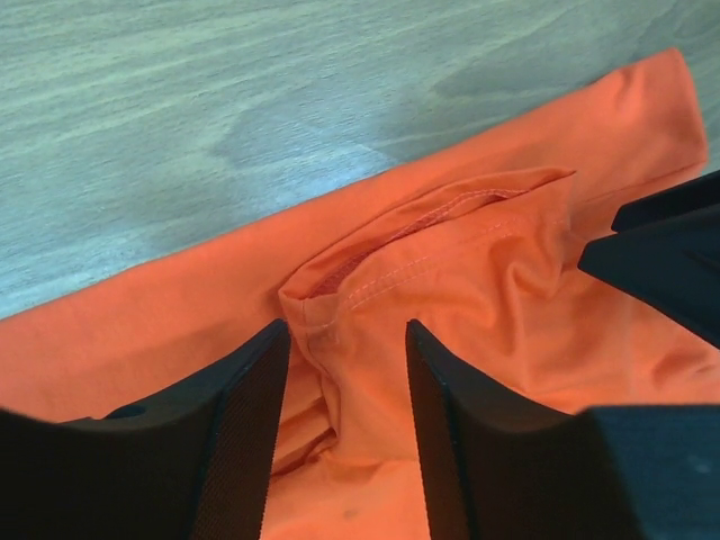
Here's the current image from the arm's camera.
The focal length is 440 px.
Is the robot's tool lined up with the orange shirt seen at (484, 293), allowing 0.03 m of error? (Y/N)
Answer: N
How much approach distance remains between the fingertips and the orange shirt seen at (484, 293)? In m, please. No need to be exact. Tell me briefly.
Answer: That'd be 0.04 m.
